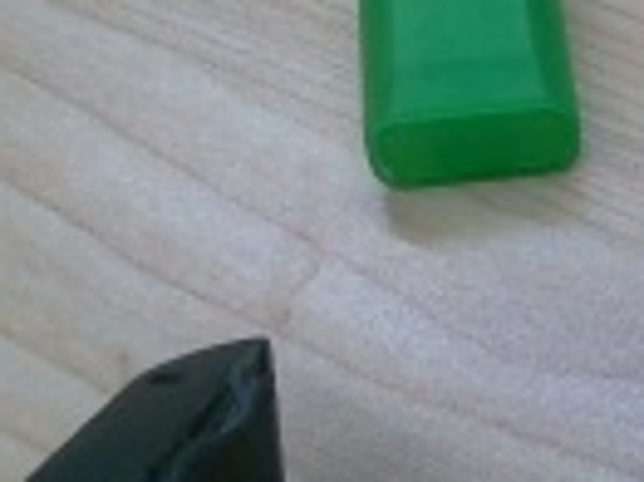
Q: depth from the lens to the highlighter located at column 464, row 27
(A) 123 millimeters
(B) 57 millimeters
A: A
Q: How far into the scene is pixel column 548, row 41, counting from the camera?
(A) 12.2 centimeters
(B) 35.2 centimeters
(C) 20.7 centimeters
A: A
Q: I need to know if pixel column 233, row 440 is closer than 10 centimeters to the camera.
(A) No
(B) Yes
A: B
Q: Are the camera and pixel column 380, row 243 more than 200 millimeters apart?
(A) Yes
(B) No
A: B
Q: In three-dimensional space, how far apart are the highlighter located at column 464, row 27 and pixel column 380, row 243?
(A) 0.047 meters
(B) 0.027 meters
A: B
